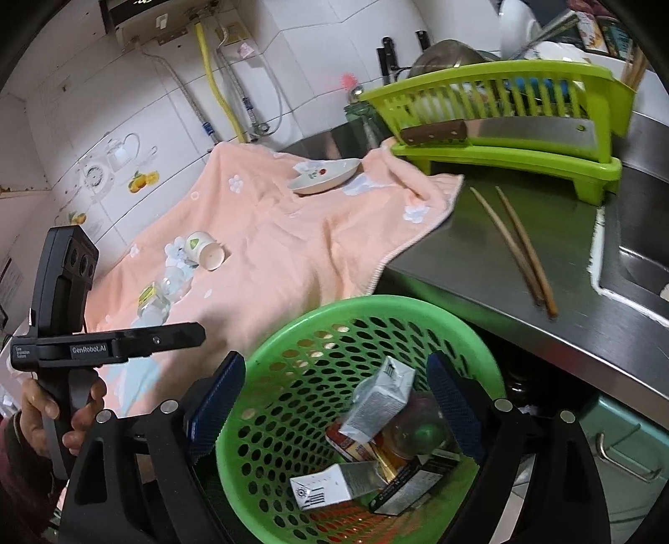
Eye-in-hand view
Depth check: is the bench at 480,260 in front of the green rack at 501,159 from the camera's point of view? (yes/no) yes
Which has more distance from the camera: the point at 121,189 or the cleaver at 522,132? Farther: the point at 121,189
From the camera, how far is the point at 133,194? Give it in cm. The depth is 52.8cm.
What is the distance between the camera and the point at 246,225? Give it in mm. Around 564mm.
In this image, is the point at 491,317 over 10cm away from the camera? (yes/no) yes
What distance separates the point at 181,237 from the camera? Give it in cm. Estimated at 61.7cm.
